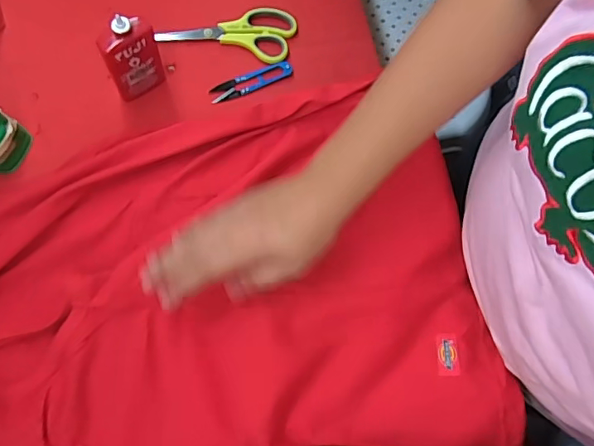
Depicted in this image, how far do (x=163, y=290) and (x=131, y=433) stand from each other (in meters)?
0.153

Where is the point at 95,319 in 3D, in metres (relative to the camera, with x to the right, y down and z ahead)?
(-0.187, 0.089, 0.430)

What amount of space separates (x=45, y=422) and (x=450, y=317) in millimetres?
397

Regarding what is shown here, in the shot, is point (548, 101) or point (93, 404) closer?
point (548, 101)

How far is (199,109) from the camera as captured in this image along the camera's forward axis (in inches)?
21.92

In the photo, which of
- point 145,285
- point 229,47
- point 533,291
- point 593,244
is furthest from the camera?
point 229,47

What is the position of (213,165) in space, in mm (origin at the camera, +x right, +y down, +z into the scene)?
(-90, -62, 502)

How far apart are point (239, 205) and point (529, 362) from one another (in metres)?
0.260

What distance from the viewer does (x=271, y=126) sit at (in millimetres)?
523

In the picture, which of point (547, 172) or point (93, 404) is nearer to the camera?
point (547, 172)

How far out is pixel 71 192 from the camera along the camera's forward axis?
458 mm

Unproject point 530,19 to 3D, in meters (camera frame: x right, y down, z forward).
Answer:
(0.183, -0.160, 0.382)

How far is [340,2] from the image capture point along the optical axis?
0.623 m

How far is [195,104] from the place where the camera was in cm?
55.9

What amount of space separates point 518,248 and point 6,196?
46.7 cm

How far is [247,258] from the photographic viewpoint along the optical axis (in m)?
0.400

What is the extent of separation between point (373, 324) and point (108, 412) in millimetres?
267

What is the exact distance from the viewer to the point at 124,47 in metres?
0.467

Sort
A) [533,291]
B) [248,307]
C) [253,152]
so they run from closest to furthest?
1. [533,291]
2. [248,307]
3. [253,152]

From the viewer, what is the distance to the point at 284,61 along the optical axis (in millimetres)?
584

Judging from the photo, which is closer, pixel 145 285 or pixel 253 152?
pixel 145 285

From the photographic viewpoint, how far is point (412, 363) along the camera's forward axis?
0.469 m

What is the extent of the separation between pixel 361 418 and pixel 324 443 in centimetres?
4.2
